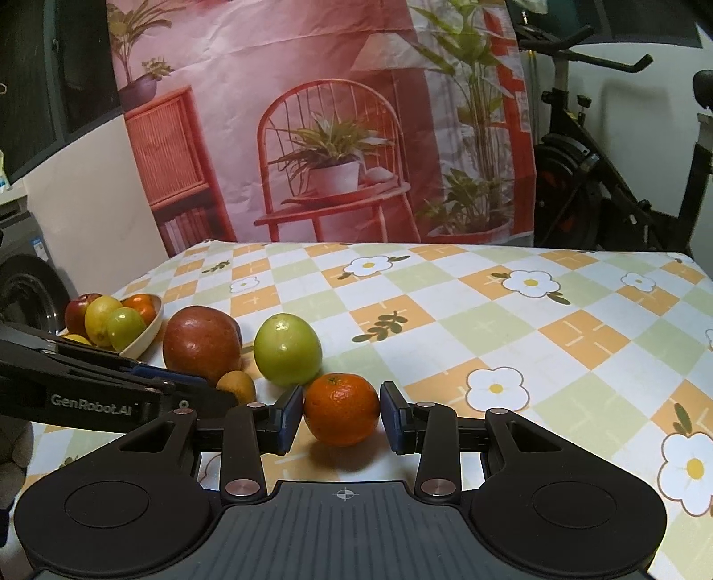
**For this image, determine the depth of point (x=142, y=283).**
0.522 m

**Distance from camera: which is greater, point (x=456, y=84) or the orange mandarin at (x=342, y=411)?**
Point (x=456, y=84)

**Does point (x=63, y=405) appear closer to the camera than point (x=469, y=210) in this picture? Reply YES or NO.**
YES

